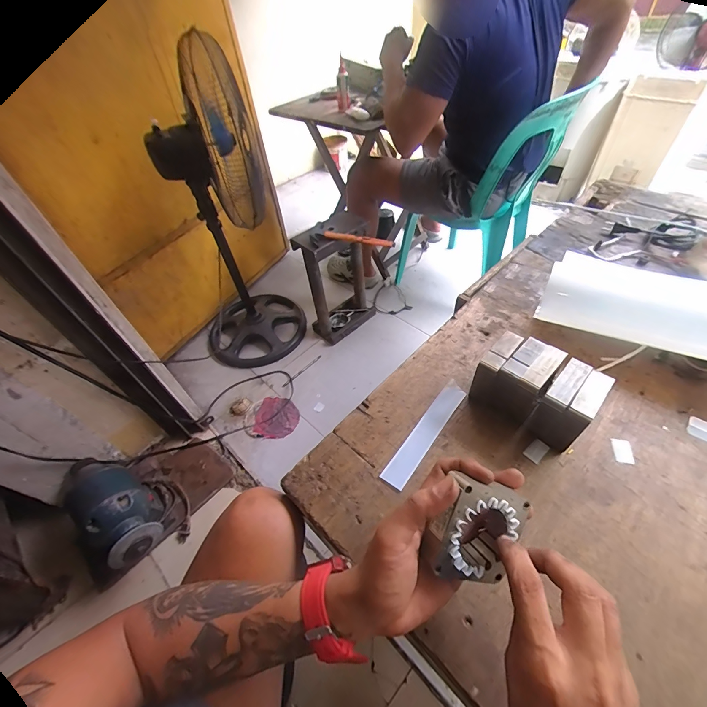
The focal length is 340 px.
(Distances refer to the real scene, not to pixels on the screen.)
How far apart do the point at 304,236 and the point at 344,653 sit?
1.080 meters

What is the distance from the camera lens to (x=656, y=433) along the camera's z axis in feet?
1.324

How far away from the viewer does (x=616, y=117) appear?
1.926m

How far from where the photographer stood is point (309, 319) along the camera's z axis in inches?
60.69

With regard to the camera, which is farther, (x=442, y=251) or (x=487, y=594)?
(x=442, y=251)

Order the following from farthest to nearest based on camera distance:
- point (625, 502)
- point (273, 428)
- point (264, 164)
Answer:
point (264, 164)
point (273, 428)
point (625, 502)

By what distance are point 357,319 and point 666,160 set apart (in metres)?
1.986

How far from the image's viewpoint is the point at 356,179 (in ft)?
4.098

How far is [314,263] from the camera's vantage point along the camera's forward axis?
1.162m

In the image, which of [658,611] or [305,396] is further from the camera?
[305,396]

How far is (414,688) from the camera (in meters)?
0.632

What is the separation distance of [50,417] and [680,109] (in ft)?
9.444

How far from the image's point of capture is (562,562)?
0.232 metres

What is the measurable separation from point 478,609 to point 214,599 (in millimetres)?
240

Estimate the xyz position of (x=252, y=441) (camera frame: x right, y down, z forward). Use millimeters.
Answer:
(-358, 311, 1193)

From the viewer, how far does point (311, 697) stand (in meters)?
0.640

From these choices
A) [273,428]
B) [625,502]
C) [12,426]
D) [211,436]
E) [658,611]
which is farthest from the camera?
[273,428]

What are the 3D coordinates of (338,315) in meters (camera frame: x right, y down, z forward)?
(-0.068, -0.167, 1.499)

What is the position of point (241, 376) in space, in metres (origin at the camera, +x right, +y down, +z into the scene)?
(-0.470, 0.096, 1.421)

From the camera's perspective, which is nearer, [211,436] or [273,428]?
[211,436]

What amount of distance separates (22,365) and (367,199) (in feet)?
3.763

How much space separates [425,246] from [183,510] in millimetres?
1576

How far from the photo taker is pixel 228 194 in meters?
1.067
